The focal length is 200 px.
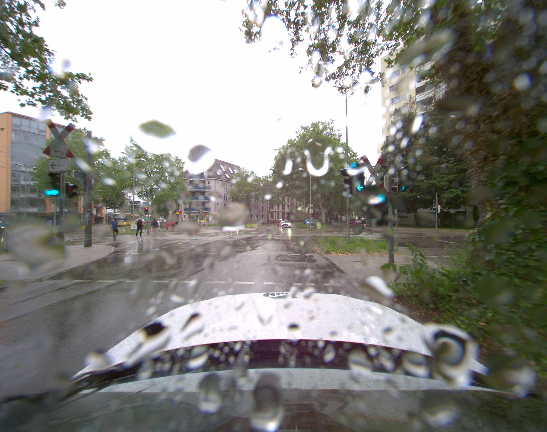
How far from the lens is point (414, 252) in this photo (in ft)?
29.3

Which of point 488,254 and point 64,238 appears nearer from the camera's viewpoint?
point 488,254

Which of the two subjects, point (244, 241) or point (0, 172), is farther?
point (0, 172)

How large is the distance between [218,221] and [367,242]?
47913mm

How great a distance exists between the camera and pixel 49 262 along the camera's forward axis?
740 cm

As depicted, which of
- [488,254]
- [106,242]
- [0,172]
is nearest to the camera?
[488,254]

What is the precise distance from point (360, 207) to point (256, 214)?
61.6 meters

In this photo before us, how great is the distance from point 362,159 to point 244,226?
99.0ft

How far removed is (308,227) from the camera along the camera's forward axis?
26826mm

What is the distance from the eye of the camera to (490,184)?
75.2ft

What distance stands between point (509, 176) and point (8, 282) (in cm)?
3613

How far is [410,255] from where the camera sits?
8211 mm

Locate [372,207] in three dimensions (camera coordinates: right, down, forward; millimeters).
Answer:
(18145, -1403, 39186)

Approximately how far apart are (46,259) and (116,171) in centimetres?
3014

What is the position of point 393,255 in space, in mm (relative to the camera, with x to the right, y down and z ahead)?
(4632, 1602, 8182)

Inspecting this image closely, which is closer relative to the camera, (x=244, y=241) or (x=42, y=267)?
(x=42, y=267)

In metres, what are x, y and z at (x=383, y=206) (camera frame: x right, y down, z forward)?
(19.94, -1.58, 38.59)

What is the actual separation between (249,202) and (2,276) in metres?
48.0

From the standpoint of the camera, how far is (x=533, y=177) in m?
21.7

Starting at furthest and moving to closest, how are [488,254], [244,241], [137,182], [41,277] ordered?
1. [137,182]
2. [244,241]
3. [41,277]
4. [488,254]

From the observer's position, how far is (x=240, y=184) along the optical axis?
2060 inches

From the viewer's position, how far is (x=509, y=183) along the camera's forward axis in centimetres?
2277

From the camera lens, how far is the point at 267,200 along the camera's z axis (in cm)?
6441
